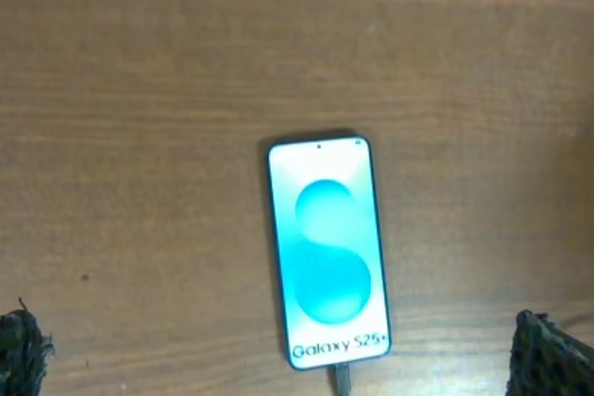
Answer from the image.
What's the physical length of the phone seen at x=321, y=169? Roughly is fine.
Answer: Roughly 16 cm.
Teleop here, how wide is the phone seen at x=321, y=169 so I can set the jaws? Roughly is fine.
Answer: Roughly 7 cm.
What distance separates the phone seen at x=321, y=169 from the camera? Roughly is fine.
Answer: Roughly 35 cm.
